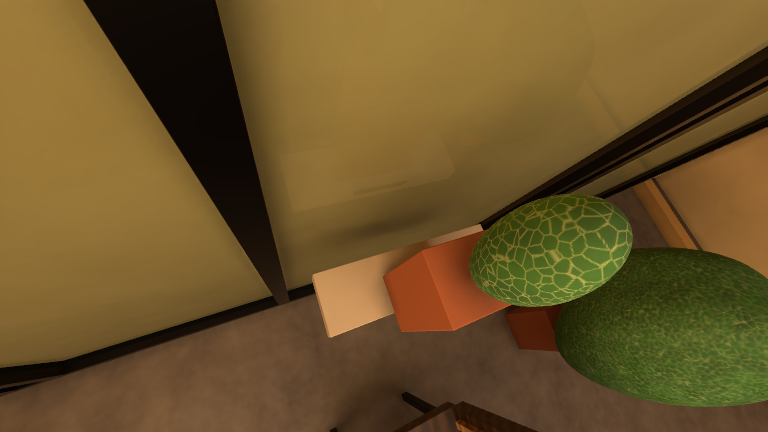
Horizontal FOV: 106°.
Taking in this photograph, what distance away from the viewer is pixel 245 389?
1278mm

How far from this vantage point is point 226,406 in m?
1.240

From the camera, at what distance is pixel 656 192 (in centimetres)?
236.9

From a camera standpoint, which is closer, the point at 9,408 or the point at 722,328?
the point at 722,328

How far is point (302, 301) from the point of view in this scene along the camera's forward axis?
4.816 feet

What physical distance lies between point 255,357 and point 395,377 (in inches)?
26.38

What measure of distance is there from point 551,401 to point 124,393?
6.669 ft

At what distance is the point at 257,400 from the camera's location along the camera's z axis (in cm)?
127.6

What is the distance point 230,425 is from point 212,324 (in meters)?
0.418

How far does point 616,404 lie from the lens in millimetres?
1715

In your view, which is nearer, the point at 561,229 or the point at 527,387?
the point at 561,229

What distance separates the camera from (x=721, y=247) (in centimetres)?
231.2

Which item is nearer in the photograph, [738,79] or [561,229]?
[561,229]

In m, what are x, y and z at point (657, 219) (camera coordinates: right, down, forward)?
(2.196, 0.028, 2.358)

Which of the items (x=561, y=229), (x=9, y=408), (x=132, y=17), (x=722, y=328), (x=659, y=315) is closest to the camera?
(x=132, y=17)

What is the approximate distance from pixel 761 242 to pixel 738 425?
1.258m

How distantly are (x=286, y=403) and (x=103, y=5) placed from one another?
1.524 m

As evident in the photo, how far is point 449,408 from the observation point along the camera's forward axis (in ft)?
3.349

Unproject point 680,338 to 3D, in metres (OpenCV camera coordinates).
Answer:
(0.850, 0.351, 0.842)

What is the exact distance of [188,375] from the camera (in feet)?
4.082

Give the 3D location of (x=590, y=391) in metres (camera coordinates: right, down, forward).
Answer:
(1.196, 1.017, 1.701)

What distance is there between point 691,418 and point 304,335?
241.2cm

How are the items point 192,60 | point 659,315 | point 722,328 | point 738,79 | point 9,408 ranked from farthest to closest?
point 9,408 > point 659,315 > point 722,328 > point 738,79 > point 192,60
